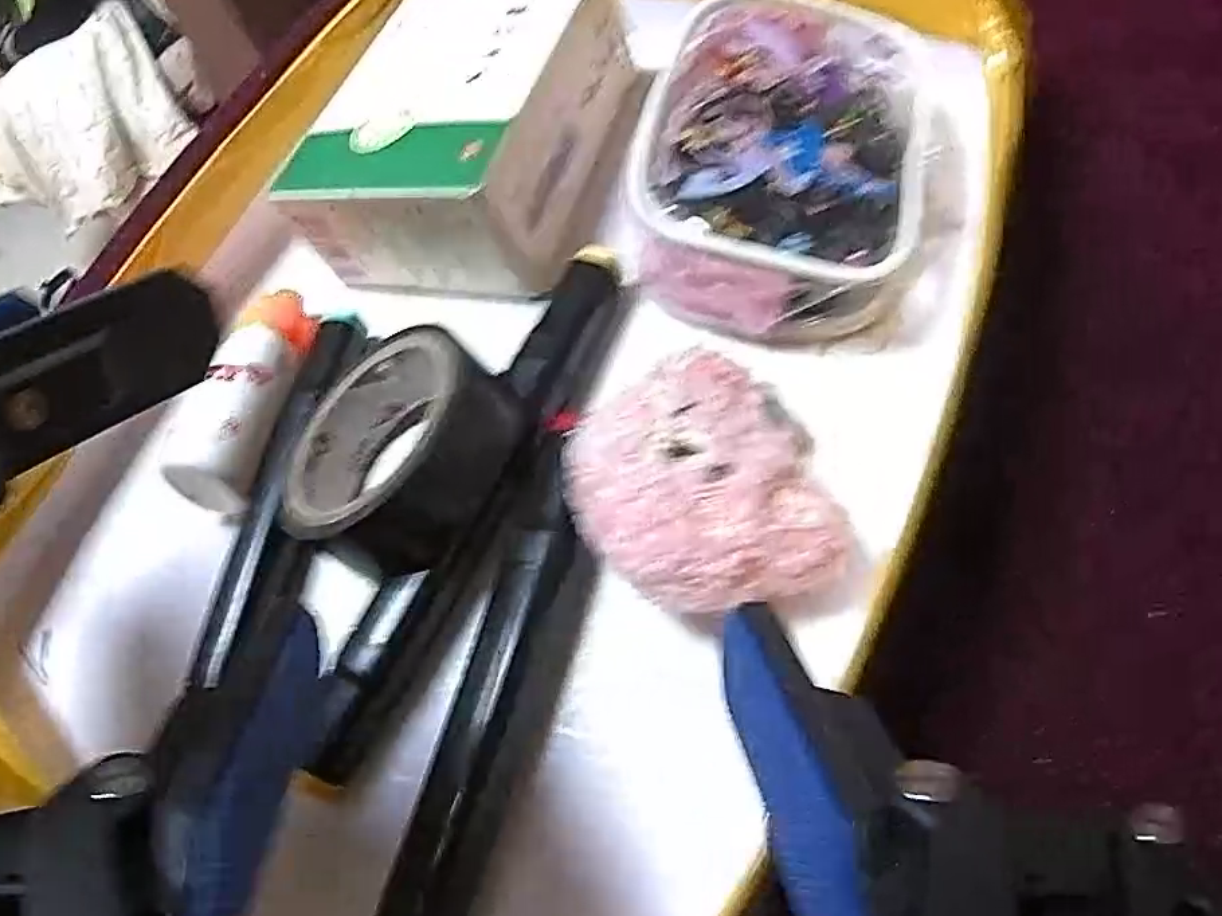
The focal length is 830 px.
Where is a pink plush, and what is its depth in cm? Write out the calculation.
Location: (697, 486)
Edges: (598, 553), (807, 445)
Size in the image = √((807 - 598)² + (553 - 445)²) = 235 px
True size ≈ 4.3 cm
Depth = focal length · true size / size in the image = 830 · 4.3 / 235 = 15.2 cm
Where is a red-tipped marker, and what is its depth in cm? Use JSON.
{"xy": [472, 763], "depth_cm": 14.5}
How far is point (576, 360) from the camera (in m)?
0.193
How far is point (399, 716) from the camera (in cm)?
16.6
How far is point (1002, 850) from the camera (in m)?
0.061
